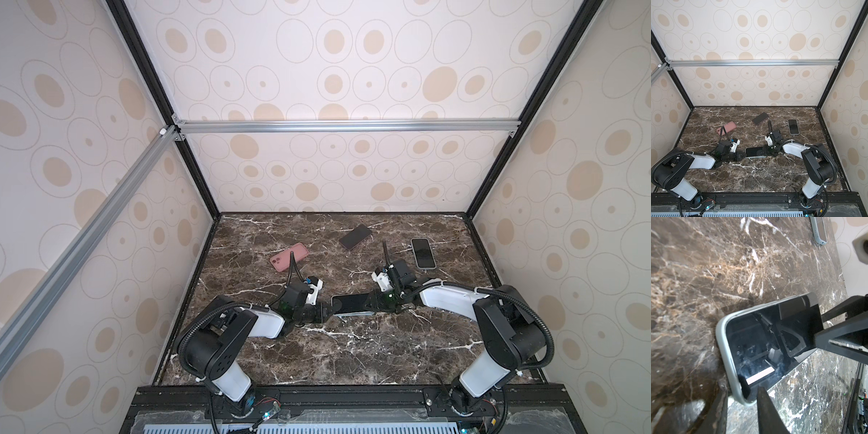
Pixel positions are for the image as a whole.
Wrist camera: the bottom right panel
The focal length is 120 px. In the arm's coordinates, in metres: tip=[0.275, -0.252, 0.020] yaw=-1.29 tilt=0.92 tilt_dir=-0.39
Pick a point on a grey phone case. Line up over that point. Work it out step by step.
Grey phone case: pixel (725, 352)
Where the gripper would land: (738, 395)
Offset right in the image ≈ -0.013 m
Offset up in the image ≈ 0.031 m
Image right, in the arm's axes = (cos(yaw), sin(yaw)) = (cos(-1.29), sin(-1.29)) = (0.277, -0.961)
Image up, in the arm's axes = (-sin(yaw), cos(yaw)) = (0.961, 0.277)
Move = offset right × image right + offset up × image up = -0.013 × (0.277, -0.961) + 0.031 × (0.961, 0.277) = (0.026, 0.021) m
Goal = tip + move = (0.275, -0.252) + (0.026, 0.021) = (0.301, -0.231) m
Distance to move = √(0.026² + 0.021²) = 0.033 m
Lined up before moving (within 0.02 m)? 0.033 ≥ 0.02, so no
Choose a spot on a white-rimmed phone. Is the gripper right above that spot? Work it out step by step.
White-rimmed phone: pixel (819, 229)
Where the gripper would land: (738, 395)
Offset right in the image ≈ 0.251 m
Offset up in the image ≈ 0.316 m
Image right, in the arm's axes = (cos(yaw), sin(yaw)) = (cos(-1.29), sin(-1.29)) = (0.277, -0.961)
Image up, in the arm's axes = (-sin(yaw), cos(yaw)) = (0.961, 0.277)
Move = offset right × image right + offset up × image up = 0.251 × (0.277, -0.961) + 0.316 × (0.961, 0.277) = (0.373, -0.154) m
Goal = tip + move = (0.275, -0.252) + (0.373, -0.154) = (0.648, -0.406) m
Distance to move = √(0.373² + (-0.154)²) = 0.404 m
Lined up (within 0.02 m)? 0.404 ≥ 0.02, so no
